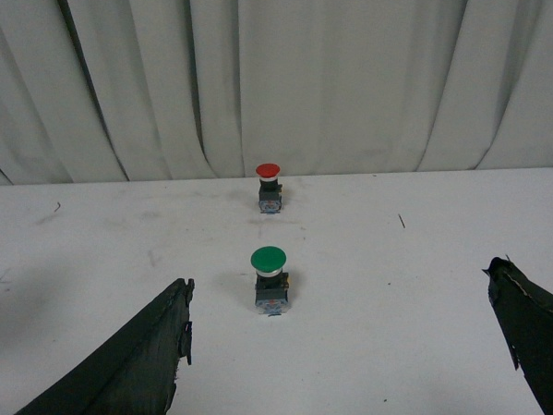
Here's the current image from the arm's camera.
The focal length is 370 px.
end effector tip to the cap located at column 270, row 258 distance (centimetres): 30.9
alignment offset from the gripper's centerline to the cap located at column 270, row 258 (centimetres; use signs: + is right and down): [-3.7, 19.1]
